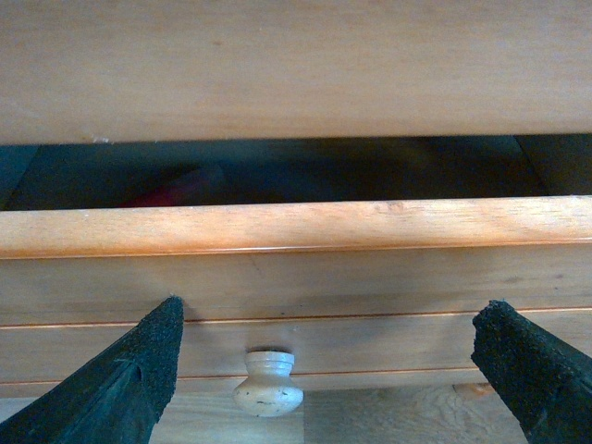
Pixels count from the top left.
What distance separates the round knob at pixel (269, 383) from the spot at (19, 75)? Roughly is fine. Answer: 106 mm.
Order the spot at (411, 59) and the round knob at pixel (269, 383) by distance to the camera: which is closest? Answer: The spot at (411, 59).
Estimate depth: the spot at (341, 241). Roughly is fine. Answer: 79 mm.
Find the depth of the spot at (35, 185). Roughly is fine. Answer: 230 mm.
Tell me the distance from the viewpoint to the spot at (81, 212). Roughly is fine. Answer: 82 mm.
